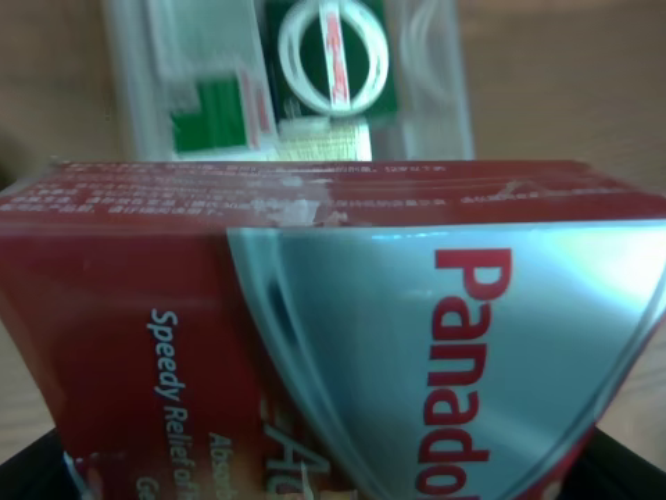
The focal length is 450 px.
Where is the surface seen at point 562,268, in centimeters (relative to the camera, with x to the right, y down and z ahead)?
(2.5, 0.2, 5.1)

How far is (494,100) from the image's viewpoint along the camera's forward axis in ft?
1.002

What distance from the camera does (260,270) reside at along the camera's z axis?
48 mm

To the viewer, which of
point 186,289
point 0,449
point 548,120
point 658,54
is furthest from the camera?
point 658,54

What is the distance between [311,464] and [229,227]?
0.033m

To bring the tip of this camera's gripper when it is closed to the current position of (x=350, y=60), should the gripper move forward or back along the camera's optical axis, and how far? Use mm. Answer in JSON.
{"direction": "forward", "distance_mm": 122}

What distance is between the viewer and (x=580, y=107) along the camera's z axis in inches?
12.75

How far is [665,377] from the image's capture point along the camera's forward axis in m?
0.350

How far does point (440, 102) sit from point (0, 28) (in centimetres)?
25.4

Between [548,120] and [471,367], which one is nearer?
[471,367]

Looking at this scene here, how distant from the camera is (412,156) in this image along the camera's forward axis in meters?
0.290

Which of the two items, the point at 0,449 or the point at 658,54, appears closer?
the point at 0,449

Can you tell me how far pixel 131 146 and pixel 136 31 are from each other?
0.064m

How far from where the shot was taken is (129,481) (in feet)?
0.197

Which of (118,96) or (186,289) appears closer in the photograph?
(186,289)

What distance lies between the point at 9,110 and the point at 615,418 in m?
0.441

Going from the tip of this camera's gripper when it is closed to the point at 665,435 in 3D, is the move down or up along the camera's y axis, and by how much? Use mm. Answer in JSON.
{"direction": "down", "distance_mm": 106}

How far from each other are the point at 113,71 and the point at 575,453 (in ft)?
0.874

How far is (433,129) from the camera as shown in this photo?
29.4 centimetres

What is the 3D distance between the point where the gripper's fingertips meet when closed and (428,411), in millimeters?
45

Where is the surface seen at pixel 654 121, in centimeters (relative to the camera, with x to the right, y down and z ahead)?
(23.5, -9.4, 34.1)

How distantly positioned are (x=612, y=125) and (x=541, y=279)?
1.129ft

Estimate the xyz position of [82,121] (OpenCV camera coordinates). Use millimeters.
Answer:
(-136, -70, 237)

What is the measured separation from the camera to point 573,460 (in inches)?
2.46

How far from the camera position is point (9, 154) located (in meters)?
0.227

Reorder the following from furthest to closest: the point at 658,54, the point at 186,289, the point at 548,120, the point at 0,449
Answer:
the point at 658,54 → the point at 548,120 → the point at 0,449 → the point at 186,289

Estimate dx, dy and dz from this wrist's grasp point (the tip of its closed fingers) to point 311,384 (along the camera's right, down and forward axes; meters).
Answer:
(0.004, -0.018, -0.042)
